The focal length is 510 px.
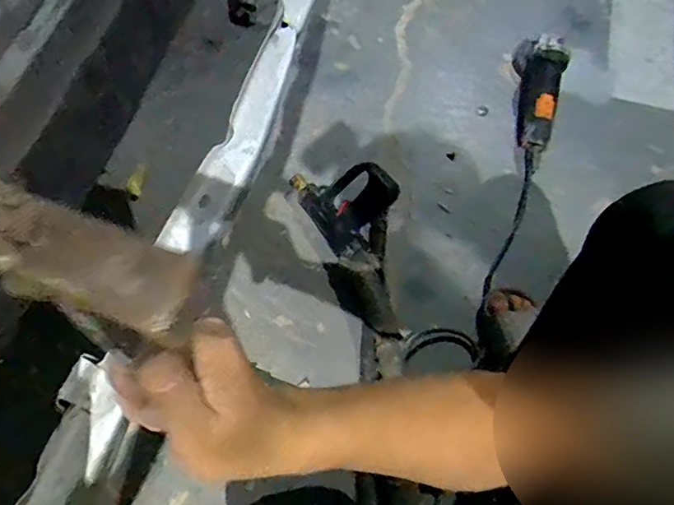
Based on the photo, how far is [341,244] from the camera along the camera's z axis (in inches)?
33.17

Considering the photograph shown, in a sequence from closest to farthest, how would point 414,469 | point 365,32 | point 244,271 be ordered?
1. point 414,469
2. point 244,271
3. point 365,32

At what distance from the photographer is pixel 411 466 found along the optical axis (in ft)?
1.107

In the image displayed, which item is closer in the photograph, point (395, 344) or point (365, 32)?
point (395, 344)

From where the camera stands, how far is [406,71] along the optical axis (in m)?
0.989

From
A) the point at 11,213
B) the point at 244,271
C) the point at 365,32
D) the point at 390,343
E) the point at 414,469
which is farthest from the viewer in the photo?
the point at 365,32

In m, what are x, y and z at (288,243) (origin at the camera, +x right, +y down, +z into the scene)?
(-0.083, -0.015, 0.856)

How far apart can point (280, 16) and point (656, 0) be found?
30.73 inches

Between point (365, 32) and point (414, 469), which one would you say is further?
point (365, 32)

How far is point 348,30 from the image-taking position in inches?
39.81

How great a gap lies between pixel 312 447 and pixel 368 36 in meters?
0.903

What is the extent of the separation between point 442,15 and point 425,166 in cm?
32.1

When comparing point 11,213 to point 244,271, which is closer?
point 11,213

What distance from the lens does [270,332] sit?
0.797 meters

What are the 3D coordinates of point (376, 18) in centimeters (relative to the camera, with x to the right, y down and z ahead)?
(7.8, -46.6, 100.8)

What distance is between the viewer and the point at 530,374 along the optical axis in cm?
69.0

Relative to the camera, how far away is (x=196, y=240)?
352 mm

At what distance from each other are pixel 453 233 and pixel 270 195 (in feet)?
1.083

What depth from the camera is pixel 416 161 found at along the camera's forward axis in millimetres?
925

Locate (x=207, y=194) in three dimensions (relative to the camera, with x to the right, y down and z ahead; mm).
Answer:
(-94, -42, 362)

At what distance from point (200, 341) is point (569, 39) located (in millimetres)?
1079

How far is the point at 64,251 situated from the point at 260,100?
0.290 meters

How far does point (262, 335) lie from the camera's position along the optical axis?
794 millimetres
